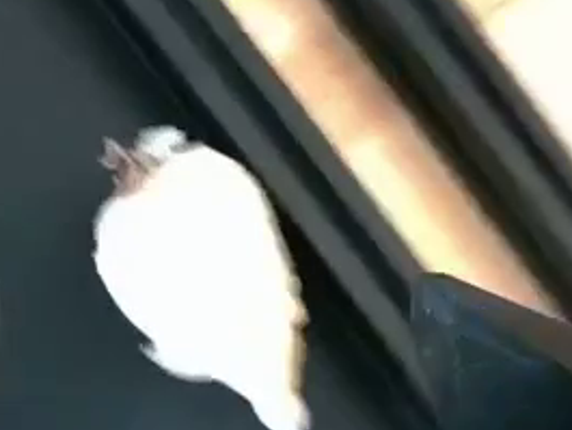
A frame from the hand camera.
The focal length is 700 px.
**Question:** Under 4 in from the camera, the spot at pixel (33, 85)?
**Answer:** no

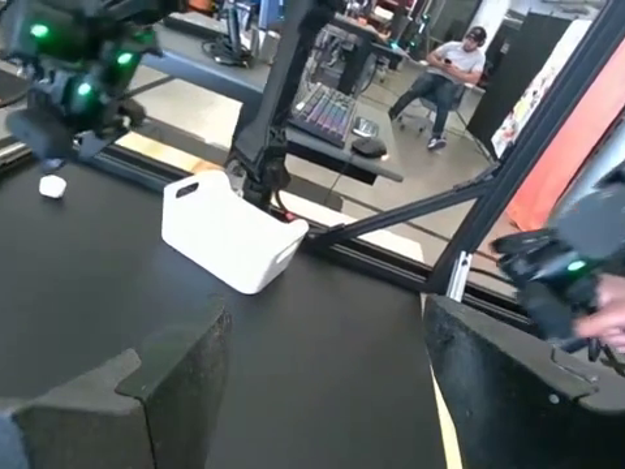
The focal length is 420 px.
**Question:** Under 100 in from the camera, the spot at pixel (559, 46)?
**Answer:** no

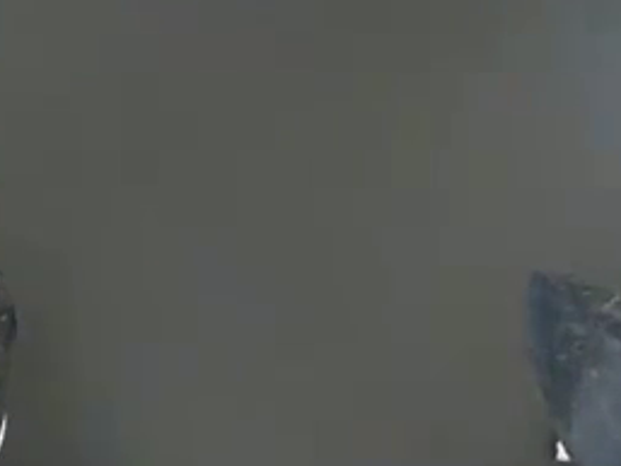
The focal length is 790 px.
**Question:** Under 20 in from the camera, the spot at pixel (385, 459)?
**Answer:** yes

